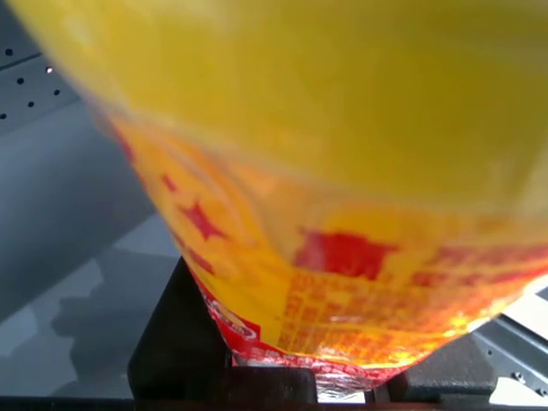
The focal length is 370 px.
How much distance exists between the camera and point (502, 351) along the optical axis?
1.426 ft

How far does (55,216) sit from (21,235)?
2.6 cm

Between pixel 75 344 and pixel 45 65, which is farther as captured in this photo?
pixel 45 65

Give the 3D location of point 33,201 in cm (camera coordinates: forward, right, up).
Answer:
(27.5, -18.3, 0.3)

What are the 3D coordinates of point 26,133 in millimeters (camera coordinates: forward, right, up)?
(311, -213, 62)

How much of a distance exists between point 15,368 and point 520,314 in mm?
500

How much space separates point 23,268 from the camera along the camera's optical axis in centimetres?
24.4

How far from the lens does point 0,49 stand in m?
0.27

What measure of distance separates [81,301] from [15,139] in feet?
0.53

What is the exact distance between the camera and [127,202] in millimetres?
292

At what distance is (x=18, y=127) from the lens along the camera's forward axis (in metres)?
0.31

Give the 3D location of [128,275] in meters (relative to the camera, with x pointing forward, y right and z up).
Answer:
(0.259, -0.103, -0.050)

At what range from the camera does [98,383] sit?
0.714ft

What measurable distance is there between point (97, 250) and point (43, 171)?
0.288ft

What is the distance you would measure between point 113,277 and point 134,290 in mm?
18

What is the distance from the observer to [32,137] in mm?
310

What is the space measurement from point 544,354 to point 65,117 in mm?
564

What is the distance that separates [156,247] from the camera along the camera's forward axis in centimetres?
27.6

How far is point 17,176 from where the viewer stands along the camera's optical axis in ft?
0.93

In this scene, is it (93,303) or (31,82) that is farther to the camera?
(31,82)
